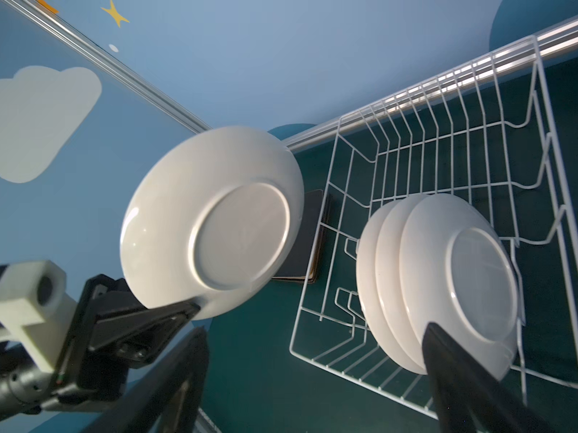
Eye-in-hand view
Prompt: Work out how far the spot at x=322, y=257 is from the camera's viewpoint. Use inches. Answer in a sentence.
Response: The spot at x=322, y=257 sits 22.0 inches from the camera.

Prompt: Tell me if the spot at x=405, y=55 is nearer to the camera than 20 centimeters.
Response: no

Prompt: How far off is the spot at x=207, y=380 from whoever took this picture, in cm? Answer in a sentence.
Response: Along the camera's viewing axis, the spot at x=207, y=380 is 70.6 centimeters out.

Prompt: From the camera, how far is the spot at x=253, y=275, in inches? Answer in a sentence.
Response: From the lens, the spot at x=253, y=275 is about 10.4 inches away.

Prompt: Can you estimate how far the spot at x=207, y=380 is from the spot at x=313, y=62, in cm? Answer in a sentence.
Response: Taking depth into account, the spot at x=313, y=62 and the spot at x=207, y=380 are 80.0 centimeters apart.

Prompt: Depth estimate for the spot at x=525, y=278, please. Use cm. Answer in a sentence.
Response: The spot at x=525, y=278 is at a depth of 30.0 centimeters.

